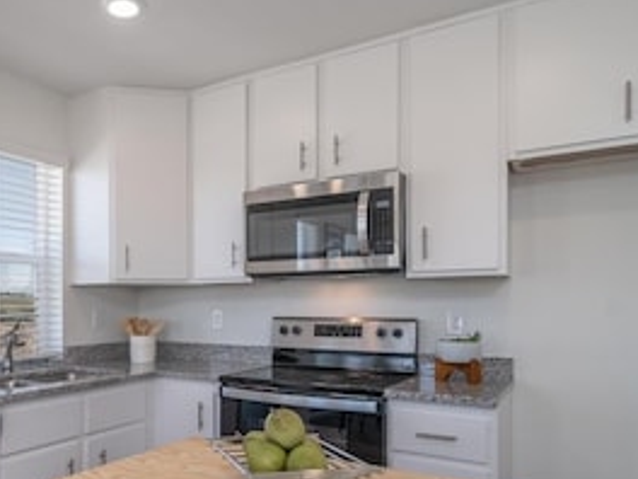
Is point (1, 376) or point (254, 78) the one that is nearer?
point (1, 376)

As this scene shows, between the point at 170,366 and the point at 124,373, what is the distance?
1.62ft

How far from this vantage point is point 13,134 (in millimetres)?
2825

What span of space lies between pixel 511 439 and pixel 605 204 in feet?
3.62

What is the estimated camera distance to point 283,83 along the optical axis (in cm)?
308

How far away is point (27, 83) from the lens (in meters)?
2.93

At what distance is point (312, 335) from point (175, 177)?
1.18 metres

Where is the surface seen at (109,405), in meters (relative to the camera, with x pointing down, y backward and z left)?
(0.82, -2.61, 1.04)

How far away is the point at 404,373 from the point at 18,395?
1841mm

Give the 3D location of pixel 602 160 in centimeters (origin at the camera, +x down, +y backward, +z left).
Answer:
(-32, -284, -114)

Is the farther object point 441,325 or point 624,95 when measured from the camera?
point 441,325

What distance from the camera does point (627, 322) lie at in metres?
2.78

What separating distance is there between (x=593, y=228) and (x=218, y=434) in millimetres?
1912

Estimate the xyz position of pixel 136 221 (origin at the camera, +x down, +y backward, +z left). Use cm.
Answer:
(-10, -308, 105)

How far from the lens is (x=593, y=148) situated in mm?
2586

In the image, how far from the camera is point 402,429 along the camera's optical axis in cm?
243

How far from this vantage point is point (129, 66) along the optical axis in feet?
9.54

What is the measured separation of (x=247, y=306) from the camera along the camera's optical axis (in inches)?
135

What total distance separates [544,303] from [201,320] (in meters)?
1.85

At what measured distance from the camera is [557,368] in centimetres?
285
